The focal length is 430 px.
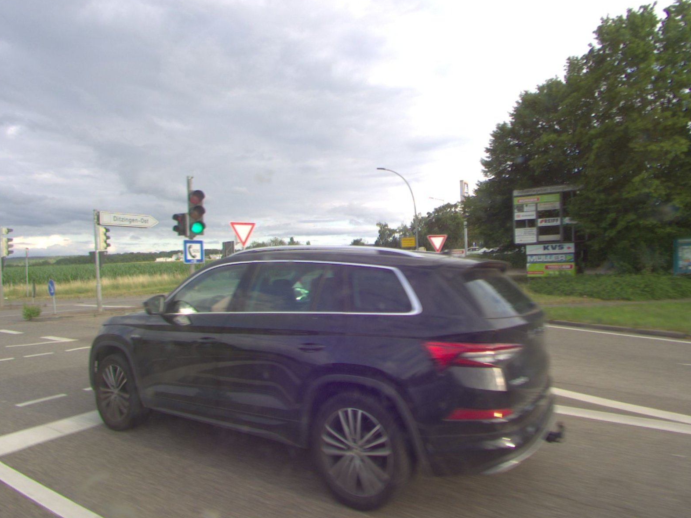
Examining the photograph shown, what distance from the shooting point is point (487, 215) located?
85.6 ft

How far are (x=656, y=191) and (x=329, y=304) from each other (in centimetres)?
1933

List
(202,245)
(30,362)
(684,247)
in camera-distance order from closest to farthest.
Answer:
(30,362), (202,245), (684,247)

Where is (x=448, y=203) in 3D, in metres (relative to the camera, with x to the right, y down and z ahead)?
(13.70, -7.04, 56.74)

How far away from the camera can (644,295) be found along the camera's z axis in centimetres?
1640

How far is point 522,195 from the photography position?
24299 millimetres

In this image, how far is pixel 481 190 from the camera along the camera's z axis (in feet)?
87.1

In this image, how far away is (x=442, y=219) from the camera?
5270 cm

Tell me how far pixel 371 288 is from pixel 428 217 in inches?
2051

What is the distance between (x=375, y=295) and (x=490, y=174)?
24.2 meters

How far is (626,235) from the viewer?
1827 centimetres

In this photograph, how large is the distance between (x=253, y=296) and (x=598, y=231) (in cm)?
2047

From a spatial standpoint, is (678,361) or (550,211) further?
(550,211)

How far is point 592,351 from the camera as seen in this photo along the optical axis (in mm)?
7391

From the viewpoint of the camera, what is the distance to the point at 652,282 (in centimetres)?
1680

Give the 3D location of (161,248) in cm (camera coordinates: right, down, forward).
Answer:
(-471, -27, 1135)

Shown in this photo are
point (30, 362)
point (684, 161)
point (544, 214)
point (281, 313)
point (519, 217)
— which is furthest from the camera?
point (544, 214)

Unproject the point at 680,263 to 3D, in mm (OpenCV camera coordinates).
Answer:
(14600, 175, 18063)

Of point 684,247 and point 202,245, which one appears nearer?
point 202,245

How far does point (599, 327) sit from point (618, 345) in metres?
2.13

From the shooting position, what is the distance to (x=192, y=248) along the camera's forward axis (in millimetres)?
11615

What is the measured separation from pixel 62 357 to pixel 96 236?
10.2 metres

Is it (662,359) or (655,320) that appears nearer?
(662,359)
